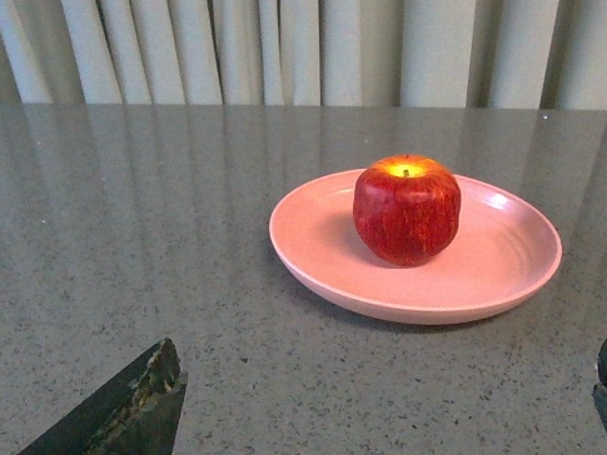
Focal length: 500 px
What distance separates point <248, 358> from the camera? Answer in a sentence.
The range from the camera to point <248, 358> is 0.267 m.
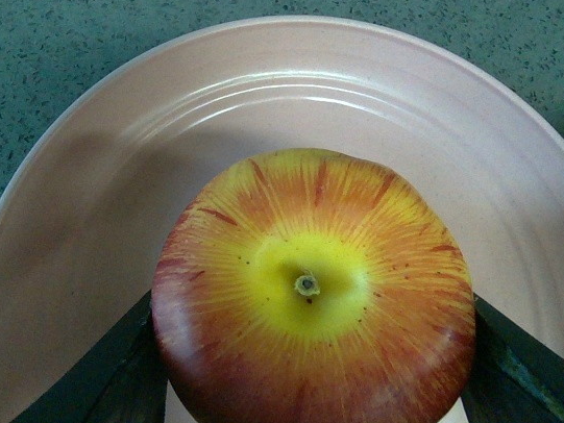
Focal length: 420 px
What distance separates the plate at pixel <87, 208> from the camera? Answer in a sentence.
The range from the camera to the plate at pixel <87, 208> is 0.134 m.
